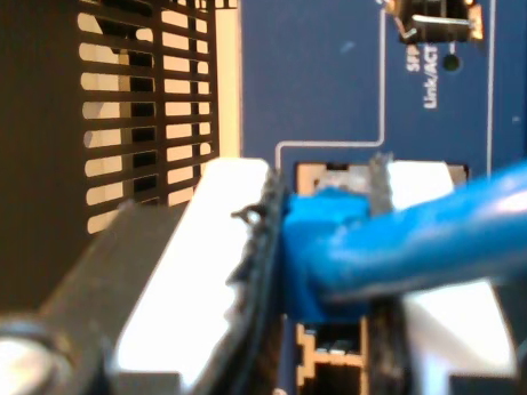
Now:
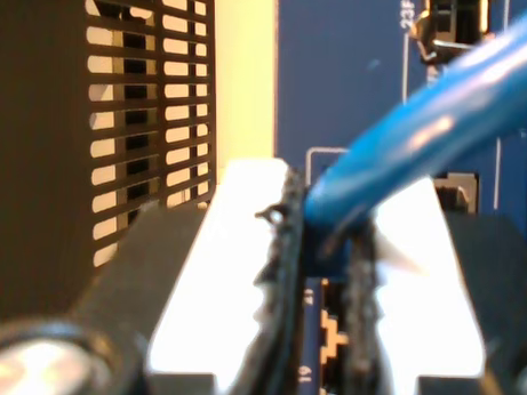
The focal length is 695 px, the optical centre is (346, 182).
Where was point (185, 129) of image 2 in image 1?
[187, 148]
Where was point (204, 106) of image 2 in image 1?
[206, 124]
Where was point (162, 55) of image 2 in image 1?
[162, 72]
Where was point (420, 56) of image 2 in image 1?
[398, 34]
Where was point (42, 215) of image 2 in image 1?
[34, 236]
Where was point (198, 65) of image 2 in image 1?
[200, 83]
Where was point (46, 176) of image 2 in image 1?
[37, 196]
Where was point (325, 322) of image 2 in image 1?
[301, 338]
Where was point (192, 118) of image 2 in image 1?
[195, 136]
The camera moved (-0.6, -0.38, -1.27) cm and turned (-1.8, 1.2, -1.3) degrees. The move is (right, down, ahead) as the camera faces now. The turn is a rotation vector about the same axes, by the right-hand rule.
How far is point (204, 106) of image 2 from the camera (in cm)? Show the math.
Match in image 1: (206, 124)
Lens distortion: small
Without the rotation = (206, 124) rotated by (1.8, -1.2, 1.3) degrees = (192, 98)
Shift in x = 192 − 204 = -12 px
Pixels from centre = 192 − 346 = -154 px
Depth = (focal length × move right − pixels from centre × move ahead) ÷ shift = (695 × (-0.6) − (-154) × (-1.27)) ÷ (-12) = (-417 − 195.58) ÷ (-12) = -612.58 ÷ (-12) = 51.0 cm
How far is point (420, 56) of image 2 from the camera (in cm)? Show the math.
Match in image 1: (398, 34)
Lens distortion: small
Without the rotation = (398, 34) rotated by (1.8, -1.2, 1.3) degrees = (387, 12)
Shift in y = 12 − 56 = -44 px
Pixels from centre = 12 − 182 = -170 px
Depth = (focal length × move down − pixels from centre × move ahead) ÷ shift = (695 × (-0.38) − (-170) × (-1.27)) ÷ (-44) = (-264.1 − 215.9) ÷ (-44) = -480 ÷ (-44) = 10.9 cm
